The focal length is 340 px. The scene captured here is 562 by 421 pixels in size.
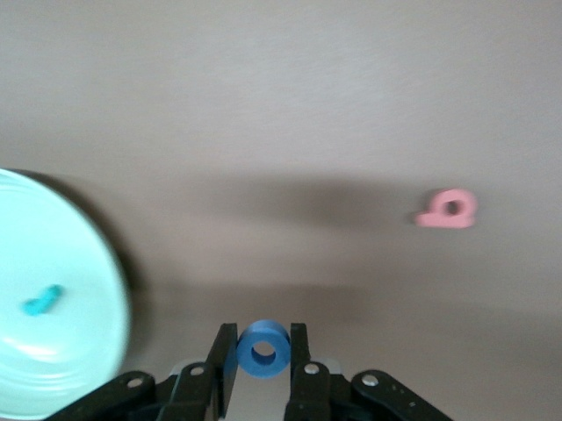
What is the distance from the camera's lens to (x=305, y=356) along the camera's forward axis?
0.129m

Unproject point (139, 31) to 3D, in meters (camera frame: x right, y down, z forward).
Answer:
(-0.094, -0.120, 0.220)

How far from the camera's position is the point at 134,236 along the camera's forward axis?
250mm

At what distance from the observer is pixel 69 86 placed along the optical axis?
0.232 metres

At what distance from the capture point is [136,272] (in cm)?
25.7

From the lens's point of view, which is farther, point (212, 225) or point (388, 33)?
point (212, 225)

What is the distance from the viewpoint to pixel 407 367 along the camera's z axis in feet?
0.821

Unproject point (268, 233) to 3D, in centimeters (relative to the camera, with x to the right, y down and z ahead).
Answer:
(-1.1, 1.4, 24.0)

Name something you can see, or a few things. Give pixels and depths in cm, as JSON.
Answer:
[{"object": "green plate", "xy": [62, 367], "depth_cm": 27.1}]

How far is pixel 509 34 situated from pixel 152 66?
222 mm

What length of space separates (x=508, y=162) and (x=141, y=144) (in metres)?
0.243

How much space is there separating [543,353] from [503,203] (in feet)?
0.374

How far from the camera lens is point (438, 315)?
239 mm

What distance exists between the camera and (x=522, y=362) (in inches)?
9.46

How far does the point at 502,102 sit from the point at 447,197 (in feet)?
0.218

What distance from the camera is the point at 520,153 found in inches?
8.33

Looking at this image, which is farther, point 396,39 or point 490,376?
point 490,376
